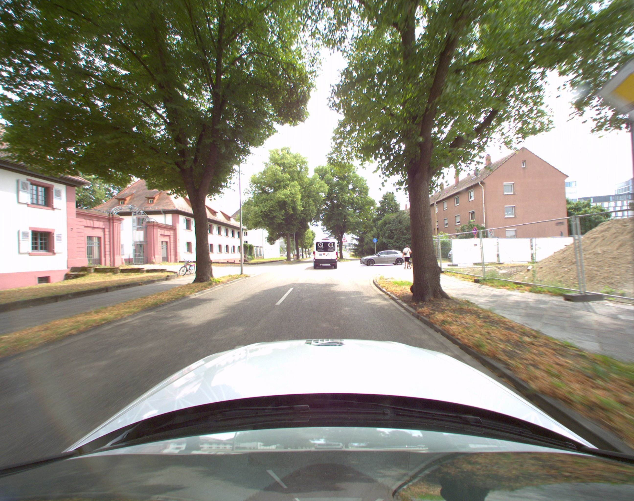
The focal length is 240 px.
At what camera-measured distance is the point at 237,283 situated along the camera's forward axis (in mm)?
12059

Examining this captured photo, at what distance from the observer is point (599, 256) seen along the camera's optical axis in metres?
9.61

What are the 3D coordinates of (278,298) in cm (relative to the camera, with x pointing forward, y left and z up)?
(757, 135, -157)

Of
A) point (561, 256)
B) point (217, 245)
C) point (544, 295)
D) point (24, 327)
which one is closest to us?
point (24, 327)

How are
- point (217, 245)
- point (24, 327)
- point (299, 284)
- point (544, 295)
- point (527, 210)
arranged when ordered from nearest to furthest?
point (24, 327) < point (544, 295) < point (299, 284) < point (527, 210) < point (217, 245)

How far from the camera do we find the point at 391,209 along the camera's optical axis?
148 ft

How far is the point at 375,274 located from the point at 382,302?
729cm

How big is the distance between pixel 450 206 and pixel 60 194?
140ft

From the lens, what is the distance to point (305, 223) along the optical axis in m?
48.7

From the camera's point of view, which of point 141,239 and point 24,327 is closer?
point 24,327

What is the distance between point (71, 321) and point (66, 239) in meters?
16.6

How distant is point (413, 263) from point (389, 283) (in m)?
3.73

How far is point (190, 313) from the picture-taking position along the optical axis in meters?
6.15

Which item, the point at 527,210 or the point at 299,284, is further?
the point at 527,210

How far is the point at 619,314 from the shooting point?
14.6ft

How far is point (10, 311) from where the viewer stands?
22.2 ft

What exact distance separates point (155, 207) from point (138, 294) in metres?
24.5

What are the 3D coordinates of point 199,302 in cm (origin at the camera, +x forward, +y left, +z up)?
(757, 388, -168)

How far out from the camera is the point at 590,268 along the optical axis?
9.35 m

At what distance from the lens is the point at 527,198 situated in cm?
2804

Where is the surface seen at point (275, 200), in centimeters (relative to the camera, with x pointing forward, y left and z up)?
(2982, 583, 598)

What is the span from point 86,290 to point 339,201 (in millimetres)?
33703

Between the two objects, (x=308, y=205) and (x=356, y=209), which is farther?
(x=356, y=209)
